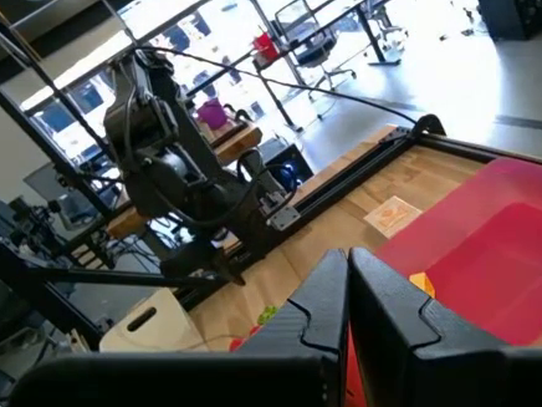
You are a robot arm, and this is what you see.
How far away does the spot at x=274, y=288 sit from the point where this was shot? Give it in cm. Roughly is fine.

The camera is 69 centimetres from the spot at x=274, y=288.

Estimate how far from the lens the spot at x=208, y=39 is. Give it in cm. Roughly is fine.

About 418 centimetres from the camera.

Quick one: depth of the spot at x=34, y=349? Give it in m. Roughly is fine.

I'd estimate 2.36 metres.

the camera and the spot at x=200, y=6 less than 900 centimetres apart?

yes

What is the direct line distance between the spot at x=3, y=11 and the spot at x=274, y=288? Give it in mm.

Estimated: 4264 millimetres.

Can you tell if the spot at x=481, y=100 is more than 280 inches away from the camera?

no

